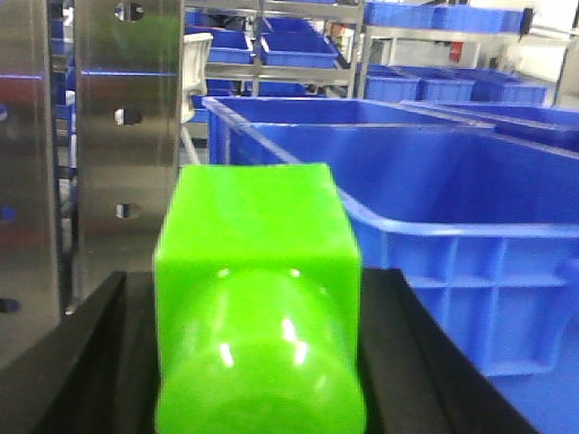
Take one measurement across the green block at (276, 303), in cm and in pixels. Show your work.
True size ≈ 3.3 cm
Edges: (157, 305), (359, 303)
Size in pixels = sqrt((359 - 157)^2 + (305 - 303)^2) = 202 px
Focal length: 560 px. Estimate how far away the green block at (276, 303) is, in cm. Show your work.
Depth = focal length * true size / size in pixels = 560 * 3.3 / 202 = 9.1 cm
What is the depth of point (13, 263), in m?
0.275
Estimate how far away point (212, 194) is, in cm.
11.2
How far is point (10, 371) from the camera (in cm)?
8.1
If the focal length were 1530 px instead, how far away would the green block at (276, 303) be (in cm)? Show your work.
Depth = focal length * true size / size in pixels = 1530 * 3.3 / 202 = 25.0 cm
